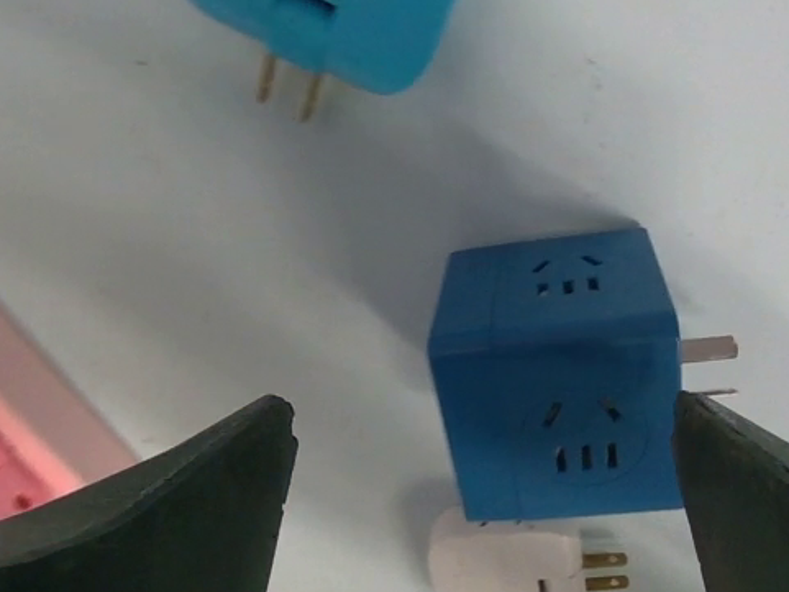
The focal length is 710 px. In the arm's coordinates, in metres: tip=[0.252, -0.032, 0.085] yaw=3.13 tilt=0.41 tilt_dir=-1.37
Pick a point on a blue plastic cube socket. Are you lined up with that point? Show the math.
Blue plastic cube socket: pixel (553, 348)
Where the gripper would land: (489, 368)
Error right in the image ≈ 0.014 m
Error up in the image ≈ 0.005 m
Image right, in the arm's axes = (cos(yaw), sin(yaw)) = (cos(3.13), sin(3.13)) = (-1.000, 0.012)
Image up, in the arm's axes = (-sin(yaw), cos(yaw)) = (-0.012, -1.000)
Move = error right × image right + error up × image up = 0.014 × (-1.000, 0.012) + 0.005 × (-0.012, -1.000) = (-0.014, -0.005) m
Goal = tip + move = (0.252, -0.032) + (-0.014, -0.005) = (0.238, -0.037) m
Distance to move = √((-0.014)² + (-0.005)²) = 0.015 m
Lined up (within 0.02 m)? 0.015 < 0.02, so yes
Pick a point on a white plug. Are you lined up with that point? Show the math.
White plug: pixel (510, 581)
Where the gripper would land: (489, 368)
Error right in the image ≈ 0.003 m
Error up in the image ≈ -0.122 m
Image right, in the arm's axes = (cos(yaw), sin(yaw)) = (cos(3.13), sin(3.13)) = (-1.000, 0.012)
Image up, in the arm's axes = (-sin(yaw), cos(yaw)) = (-0.012, -1.000)
Move = error right × image right + error up × image up = 0.003 × (-1.000, 0.012) + (-0.122) × (-0.012, -1.000) = (-0.002, 0.122) m
Goal = tip + move = (0.252, -0.032) + (-0.002, 0.122) = (0.250, 0.090) m
Distance to move = √((-0.002)² + 0.122²) = 0.122 m
Lined up (within 0.02 m)? 0.122 ≥ 0.02, so no
